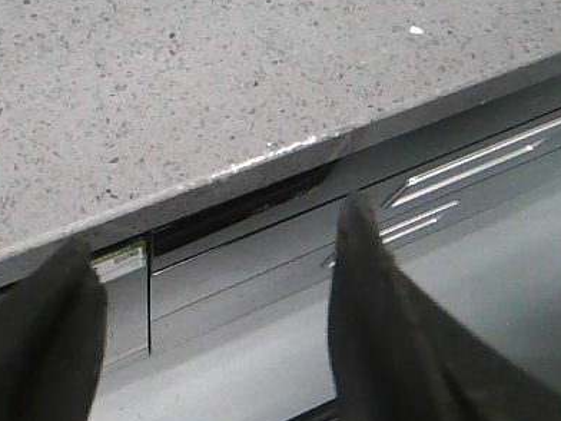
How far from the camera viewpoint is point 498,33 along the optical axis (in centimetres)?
30.7

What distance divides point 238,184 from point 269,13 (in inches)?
2.94

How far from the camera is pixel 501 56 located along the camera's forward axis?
303 millimetres

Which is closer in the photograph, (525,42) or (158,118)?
(158,118)

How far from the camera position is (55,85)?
0.27m

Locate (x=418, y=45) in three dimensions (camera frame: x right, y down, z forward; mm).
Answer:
(59, -70, 298)

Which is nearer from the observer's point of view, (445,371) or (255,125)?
(445,371)

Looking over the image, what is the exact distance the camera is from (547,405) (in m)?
0.08

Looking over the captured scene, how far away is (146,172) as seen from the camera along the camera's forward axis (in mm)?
262

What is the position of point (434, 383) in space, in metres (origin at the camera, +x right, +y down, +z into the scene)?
(0.017, 0.019, 0.082)

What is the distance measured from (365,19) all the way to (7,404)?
250 mm

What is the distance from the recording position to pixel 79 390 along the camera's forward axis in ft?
0.36

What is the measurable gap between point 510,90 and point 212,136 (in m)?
0.14

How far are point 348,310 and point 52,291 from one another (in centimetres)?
4.7

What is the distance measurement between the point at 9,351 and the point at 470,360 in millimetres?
53

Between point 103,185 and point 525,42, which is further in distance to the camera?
point 525,42

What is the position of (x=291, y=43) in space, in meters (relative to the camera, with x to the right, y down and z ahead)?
(0.005, -0.070, 0.289)

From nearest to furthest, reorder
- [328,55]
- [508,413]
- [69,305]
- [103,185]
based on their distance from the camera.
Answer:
[508,413] → [69,305] → [103,185] → [328,55]

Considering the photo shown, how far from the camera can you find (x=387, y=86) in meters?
0.29

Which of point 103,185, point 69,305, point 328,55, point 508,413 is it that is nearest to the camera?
point 508,413

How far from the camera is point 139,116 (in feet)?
0.88

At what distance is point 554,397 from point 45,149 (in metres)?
0.22

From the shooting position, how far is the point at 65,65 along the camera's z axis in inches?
10.60
